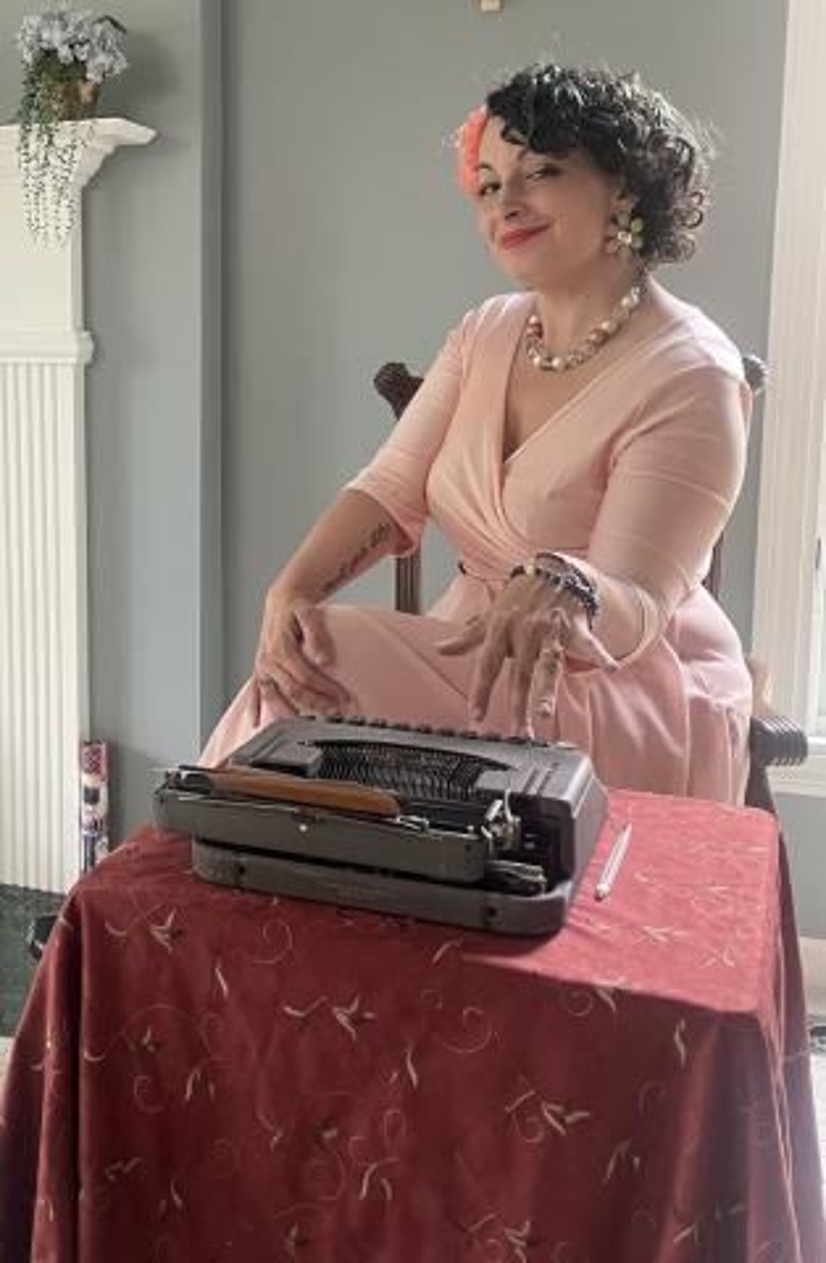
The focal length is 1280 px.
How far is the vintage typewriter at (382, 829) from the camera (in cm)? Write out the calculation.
Opposite edges: (160, 781), (595, 846)
Real size parallel to the image plane ≈ 29.6 cm
Size in the image = √((595 - 160)² + (846 - 781)²) = 440 px
Depth = focal length · real size / size in the image = 1280 · 29.6 / 440 = 86.1 cm
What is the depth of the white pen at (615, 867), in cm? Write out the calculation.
Opposite edges: (628, 824), (598, 901)
Real size parallel to the image plane ≈ 6.1 cm
Size in the image = √((628 - 598)² + (901 - 824)²) = 83 px
Depth = focal length · real size / size in the image = 1280 · 6.1 / 83 = 94.1 cm
